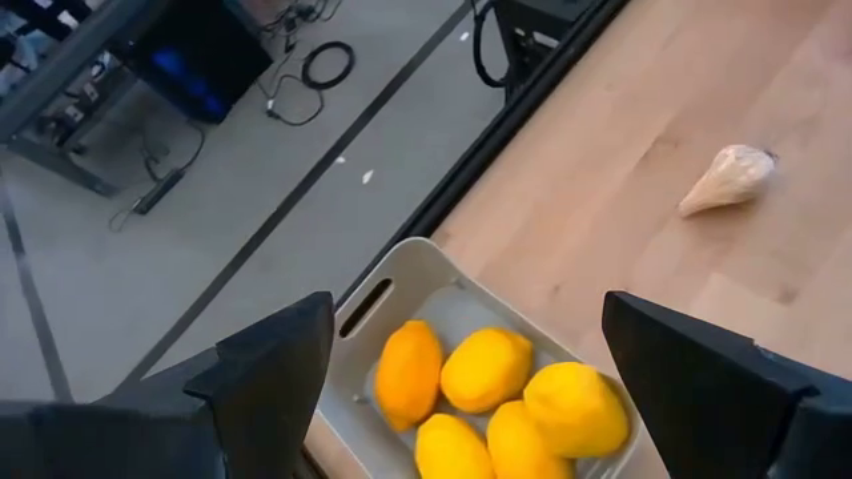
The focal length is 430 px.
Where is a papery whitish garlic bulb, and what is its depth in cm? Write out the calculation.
Pixel: (732, 181)
Edges: (708, 170), (747, 200)
Apparent size = √((747 - 708)² + (200 - 170)²) = 49 px
Actual size ≈ 3.3 cm
Depth = focal length × actual size / apparent size = 430 × 3.3 / 49 = 29.0 cm
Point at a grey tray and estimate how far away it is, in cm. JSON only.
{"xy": [433, 294], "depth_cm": 37.2}
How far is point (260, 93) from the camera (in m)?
2.10
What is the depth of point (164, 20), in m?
1.78
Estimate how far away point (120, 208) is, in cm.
213.0
